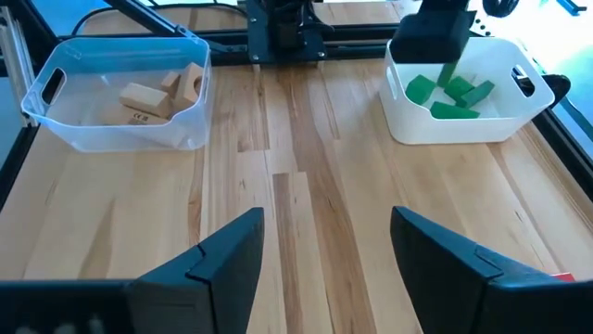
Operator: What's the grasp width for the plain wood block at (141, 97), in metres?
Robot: The breadth of the plain wood block at (141, 97) is about 0.033m.
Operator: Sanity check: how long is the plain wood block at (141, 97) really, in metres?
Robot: A ruler laid along the plain wood block at (141, 97) would read about 0.073m.
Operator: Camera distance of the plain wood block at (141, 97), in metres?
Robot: The plain wood block at (141, 97) appears at a camera distance of 0.413m.
